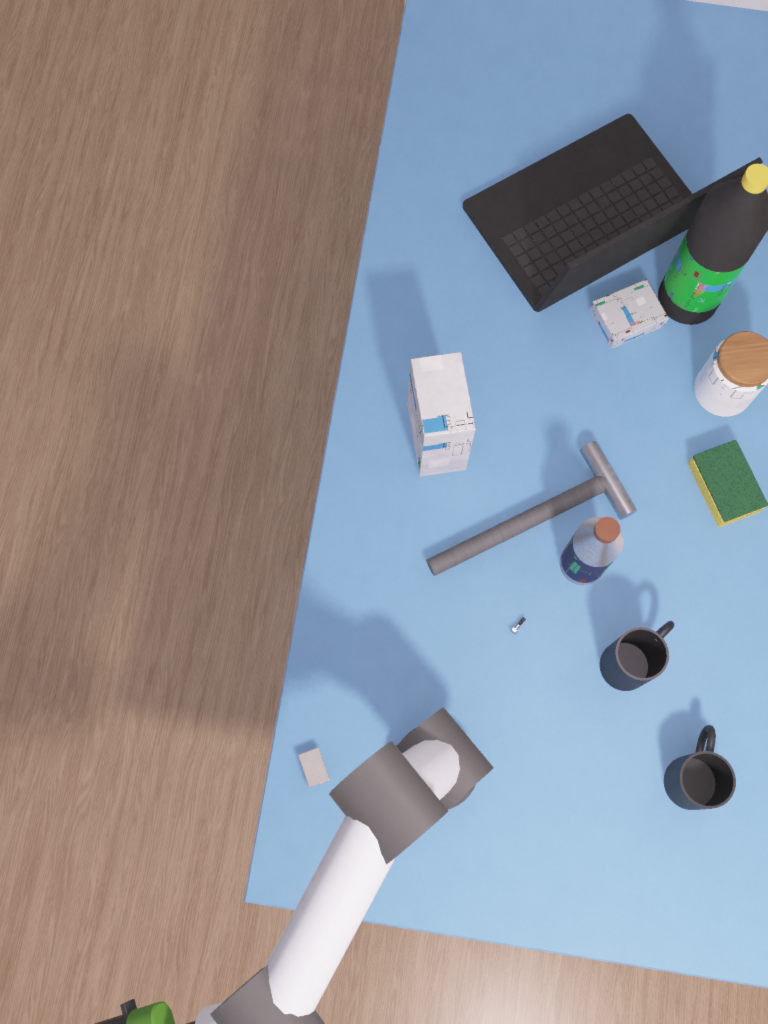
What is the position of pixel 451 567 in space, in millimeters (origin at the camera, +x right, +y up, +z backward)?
(90, -74, -1492)

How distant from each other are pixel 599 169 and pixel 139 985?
5.049ft

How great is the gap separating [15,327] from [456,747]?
1458 millimetres

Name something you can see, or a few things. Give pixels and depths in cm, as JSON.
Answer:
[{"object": "bottle", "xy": [591, 550], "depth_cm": 136.9}]

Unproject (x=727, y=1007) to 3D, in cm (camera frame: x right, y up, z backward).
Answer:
(59.0, -85.1, -193.2)

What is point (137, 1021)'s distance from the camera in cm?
114.7

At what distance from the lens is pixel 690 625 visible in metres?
1.487

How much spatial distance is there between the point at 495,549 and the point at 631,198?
1.866ft

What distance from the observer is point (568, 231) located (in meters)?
1.633

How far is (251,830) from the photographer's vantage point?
2.009 m

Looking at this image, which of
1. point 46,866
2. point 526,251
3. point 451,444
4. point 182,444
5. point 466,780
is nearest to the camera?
point 466,780

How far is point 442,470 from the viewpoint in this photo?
153.0 centimetres

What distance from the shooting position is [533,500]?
5.031 ft

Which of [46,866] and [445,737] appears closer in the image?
[445,737]

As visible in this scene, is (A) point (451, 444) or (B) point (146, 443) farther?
(B) point (146, 443)

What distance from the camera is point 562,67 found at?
172.6cm

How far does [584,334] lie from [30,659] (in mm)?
1186

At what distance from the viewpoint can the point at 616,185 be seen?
65.13 inches
